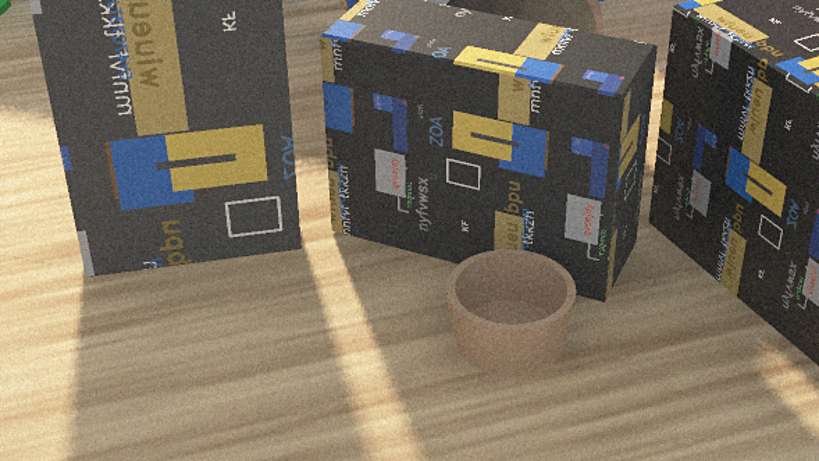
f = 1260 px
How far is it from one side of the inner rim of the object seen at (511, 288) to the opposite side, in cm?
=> 3.1 cm.
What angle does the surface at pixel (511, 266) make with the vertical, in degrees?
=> 6 deg.
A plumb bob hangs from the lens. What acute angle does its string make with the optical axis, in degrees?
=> 54 deg.
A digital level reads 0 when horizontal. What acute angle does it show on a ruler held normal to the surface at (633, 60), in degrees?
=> 89 deg.
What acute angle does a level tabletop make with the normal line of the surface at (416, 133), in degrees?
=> 0 deg.
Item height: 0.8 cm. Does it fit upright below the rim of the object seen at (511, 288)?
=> Yes.
